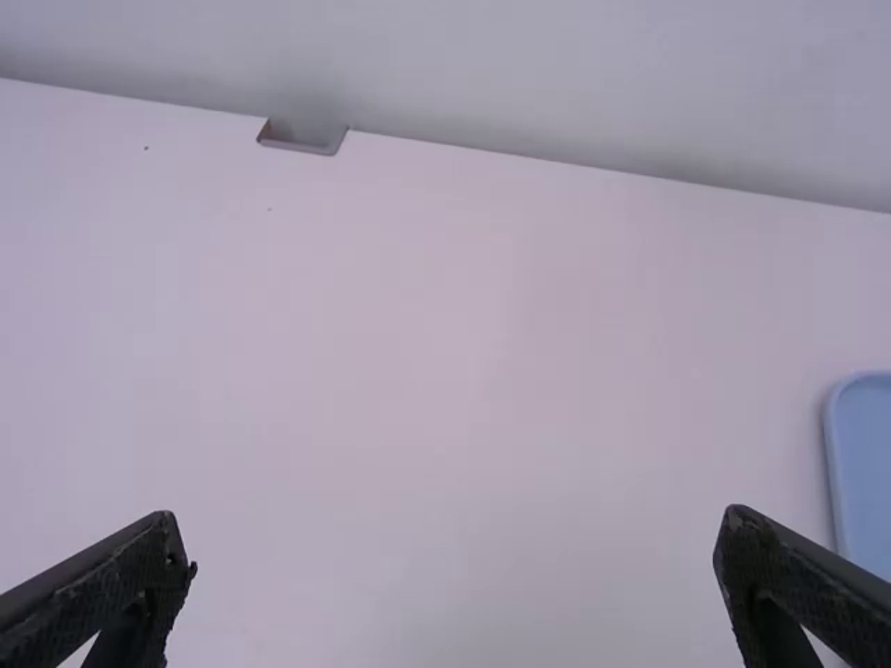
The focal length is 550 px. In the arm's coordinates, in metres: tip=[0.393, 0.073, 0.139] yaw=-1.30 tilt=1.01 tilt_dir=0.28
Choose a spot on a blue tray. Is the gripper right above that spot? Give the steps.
Blue tray: pixel (858, 407)
Spot straight below the gripper: (454, 627)
Gap right in the image ≈ 0.218 m
Gap up in the image ≈ 0.105 m
Image right, in the arm's axes = (cos(yaw), sin(yaw)) = (cos(-1.30), sin(-1.30)) = (0.267, -0.964)
Image up, in the arm's axes = (-sin(yaw), cos(yaw)) = (0.964, 0.267)
Move = gap right * image right + gap up * image up = 0.218 * (0.267, -0.964) + 0.105 * (0.964, 0.267) = (0.159, -0.182) m
Goal = tip + move = (0.393, 0.073) + (0.159, -0.182) = (0.552, -0.109) m
Distance to move = sqrt(0.159^2 + (-0.182)^2) = 0.242 m
Lined up (within 0.02 m)? 0.242 >= 0.02, so no
